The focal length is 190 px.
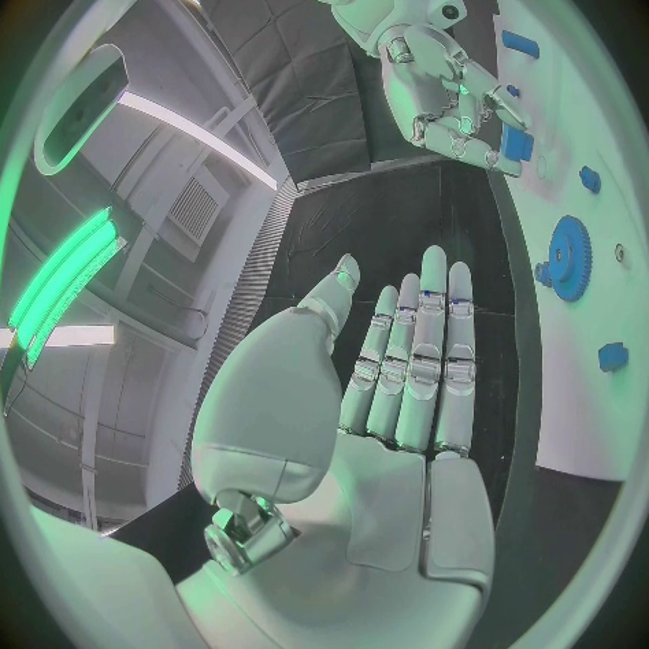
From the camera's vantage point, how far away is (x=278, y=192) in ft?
5.560

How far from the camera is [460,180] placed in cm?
74.3

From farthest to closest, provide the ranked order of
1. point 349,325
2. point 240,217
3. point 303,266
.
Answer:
point 240,217 → point 303,266 → point 349,325

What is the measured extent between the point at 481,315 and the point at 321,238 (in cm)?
91.9

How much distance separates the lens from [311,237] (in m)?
1.156

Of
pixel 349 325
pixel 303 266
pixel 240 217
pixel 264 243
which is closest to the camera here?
pixel 349 325

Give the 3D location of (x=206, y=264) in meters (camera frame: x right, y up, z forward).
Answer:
(-1.260, 0.510, 1.704)

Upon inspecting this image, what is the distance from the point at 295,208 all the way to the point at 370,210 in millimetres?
680

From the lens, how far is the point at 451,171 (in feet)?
2.593

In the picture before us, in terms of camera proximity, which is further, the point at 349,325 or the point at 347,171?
the point at 347,171

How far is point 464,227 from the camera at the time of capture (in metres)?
0.668

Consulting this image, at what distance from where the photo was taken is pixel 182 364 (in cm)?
147.3

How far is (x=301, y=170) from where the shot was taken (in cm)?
122.3

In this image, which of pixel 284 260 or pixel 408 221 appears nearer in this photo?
pixel 408 221

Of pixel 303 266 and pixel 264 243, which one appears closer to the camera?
pixel 303 266

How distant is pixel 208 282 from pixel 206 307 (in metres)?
0.239

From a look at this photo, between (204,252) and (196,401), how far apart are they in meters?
1.214

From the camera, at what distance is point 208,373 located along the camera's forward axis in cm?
132.1

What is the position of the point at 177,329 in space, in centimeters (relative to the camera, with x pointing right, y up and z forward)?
(-150.5, -3.5, 154.9)

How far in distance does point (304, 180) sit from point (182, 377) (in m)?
1.772

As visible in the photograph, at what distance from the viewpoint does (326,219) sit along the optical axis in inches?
44.79

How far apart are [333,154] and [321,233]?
49.2cm

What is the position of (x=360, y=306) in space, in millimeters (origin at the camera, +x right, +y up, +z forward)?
(165, 68, 831)
